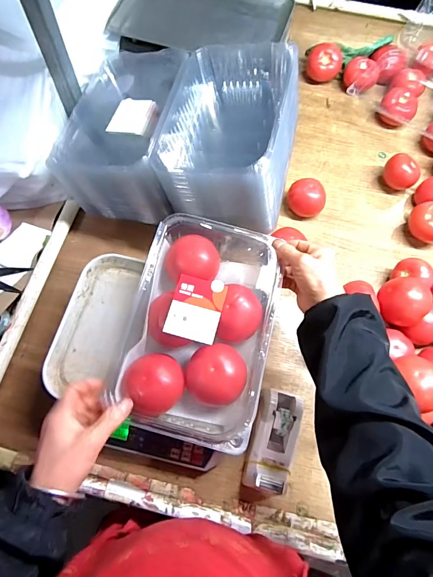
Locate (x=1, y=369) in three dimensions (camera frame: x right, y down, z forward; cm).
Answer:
(-33.8, 12.7, 56.6)

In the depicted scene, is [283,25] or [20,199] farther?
[283,25]

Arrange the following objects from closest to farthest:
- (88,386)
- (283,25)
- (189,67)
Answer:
(88,386)
(189,67)
(283,25)

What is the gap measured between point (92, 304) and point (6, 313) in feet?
0.60

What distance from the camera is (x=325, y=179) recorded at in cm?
74.9

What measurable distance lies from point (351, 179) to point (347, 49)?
33.3 centimetres

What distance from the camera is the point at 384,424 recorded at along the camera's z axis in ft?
1.15

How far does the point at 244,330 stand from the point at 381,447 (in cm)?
19.8

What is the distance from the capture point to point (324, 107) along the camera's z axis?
0.82 meters

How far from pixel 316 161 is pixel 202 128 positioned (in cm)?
27.6

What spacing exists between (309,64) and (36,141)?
628 mm

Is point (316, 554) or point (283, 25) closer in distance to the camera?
point (316, 554)

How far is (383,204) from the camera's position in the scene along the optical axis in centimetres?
73.1

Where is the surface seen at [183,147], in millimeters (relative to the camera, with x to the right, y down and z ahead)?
(-54, -230, 587)

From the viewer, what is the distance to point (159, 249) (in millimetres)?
477

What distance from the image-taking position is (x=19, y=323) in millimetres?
590

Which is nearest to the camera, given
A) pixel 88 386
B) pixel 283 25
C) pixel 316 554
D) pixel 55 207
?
pixel 88 386

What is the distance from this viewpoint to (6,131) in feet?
2.00

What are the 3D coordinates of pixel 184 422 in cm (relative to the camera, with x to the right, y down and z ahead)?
(-4.1, 17.3, 46.1)

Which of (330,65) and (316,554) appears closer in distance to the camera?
(316,554)

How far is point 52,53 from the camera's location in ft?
1.85

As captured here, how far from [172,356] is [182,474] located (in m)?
0.19

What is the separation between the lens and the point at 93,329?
1.672 feet
